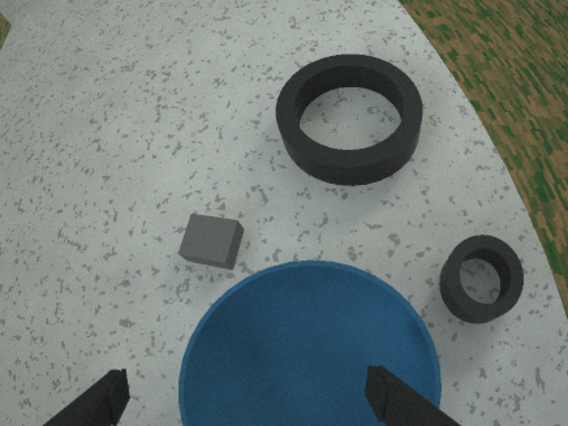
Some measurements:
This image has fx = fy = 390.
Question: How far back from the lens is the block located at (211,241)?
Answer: Approximately 24.1 centimetres.

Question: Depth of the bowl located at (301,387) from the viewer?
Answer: Roughly 20.5 centimetres from the viewpoint.

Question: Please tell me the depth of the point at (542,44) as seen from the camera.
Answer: Its depth is about 134.1 centimetres.

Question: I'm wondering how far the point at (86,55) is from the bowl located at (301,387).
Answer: About 42.3 centimetres, straight-line.

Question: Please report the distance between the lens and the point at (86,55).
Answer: It's roughly 39.5 centimetres from the lens.

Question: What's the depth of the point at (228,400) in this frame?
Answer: I'd estimate 20.0 centimetres.

